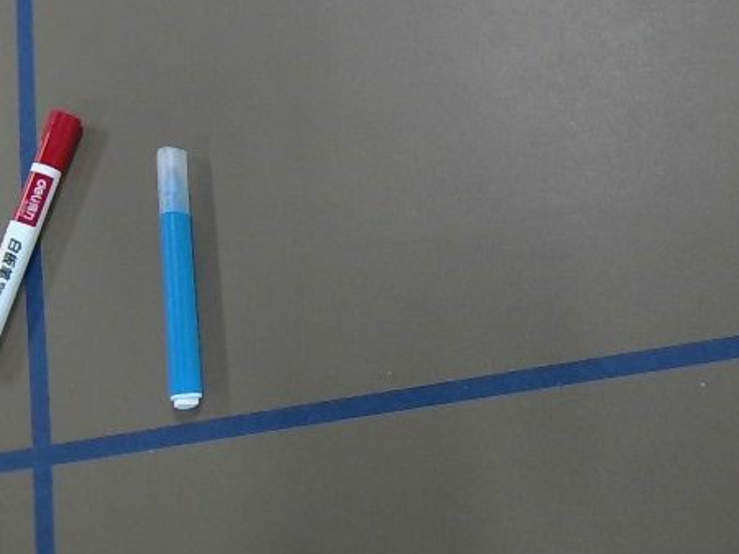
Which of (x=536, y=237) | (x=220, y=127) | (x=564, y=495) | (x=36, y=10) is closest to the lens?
(x=564, y=495)

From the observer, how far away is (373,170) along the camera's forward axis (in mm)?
384

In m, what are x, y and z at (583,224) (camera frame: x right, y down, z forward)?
(0.102, -0.025, 0.359)

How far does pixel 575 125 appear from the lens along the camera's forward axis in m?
0.370

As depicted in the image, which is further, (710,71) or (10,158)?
(10,158)

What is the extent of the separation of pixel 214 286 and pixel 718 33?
0.918 feet

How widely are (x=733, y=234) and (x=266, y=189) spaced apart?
22.8cm

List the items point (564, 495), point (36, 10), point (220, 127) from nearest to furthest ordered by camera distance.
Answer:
1. point (564, 495)
2. point (220, 127)
3. point (36, 10)

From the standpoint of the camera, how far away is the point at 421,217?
374mm

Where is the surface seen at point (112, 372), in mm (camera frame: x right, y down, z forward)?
(-129, 48, 387)

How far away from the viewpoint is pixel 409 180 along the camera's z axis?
380mm

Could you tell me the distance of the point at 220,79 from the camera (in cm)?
41.2

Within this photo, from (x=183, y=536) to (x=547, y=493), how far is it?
17.2 cm

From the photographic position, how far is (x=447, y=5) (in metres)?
0.396

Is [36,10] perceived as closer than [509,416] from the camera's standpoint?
No

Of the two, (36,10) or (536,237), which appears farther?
(36,10)

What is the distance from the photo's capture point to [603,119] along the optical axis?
0.368m

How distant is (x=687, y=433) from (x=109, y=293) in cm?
28.9

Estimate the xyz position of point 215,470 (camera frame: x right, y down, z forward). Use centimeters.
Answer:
(-7.3, 9.3, 36.6)

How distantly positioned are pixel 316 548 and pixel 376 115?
0.214 metres

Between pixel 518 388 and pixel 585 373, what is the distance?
3.1cm

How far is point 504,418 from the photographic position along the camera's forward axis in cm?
34.7

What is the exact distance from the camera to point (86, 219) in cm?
40.8
